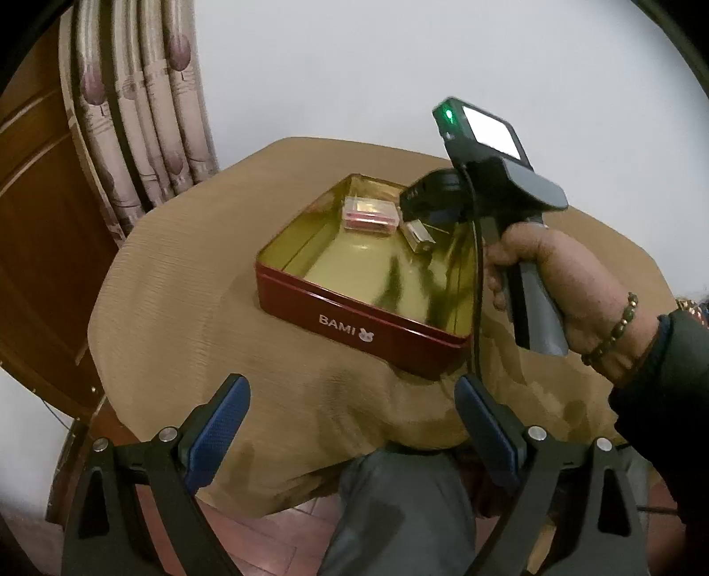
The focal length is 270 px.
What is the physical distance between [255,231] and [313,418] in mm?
251

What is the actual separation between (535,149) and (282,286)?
2.149ft

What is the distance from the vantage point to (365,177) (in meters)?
0.36

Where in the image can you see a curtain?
[146,110]

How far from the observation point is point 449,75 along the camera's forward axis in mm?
439

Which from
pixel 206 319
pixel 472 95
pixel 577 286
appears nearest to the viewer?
pixel 577 286

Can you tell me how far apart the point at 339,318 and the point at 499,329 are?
0.586 feet

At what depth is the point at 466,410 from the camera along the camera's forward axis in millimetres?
92

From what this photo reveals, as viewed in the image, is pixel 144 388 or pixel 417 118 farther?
pixel 417 118

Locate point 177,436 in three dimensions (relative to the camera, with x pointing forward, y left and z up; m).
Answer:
(0.065, 0.054, -0.042)

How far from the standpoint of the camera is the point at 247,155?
74.9 cm

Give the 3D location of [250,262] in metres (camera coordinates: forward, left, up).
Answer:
(0.295, 0.116, 0.043)

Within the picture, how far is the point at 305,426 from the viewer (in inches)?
7.60

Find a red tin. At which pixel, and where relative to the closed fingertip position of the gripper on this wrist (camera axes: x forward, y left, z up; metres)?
(354,328), offset (0.078, -0.002, 0.013)

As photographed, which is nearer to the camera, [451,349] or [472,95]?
[451,349]

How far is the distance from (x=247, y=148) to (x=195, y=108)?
240mm

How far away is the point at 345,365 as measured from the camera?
221 mm

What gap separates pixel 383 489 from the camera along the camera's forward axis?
0.647ft

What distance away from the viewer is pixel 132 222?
574 millimetres

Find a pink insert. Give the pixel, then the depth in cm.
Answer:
[370,215], 34.1 cm

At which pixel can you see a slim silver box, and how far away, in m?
[416, 236], 0.326 m
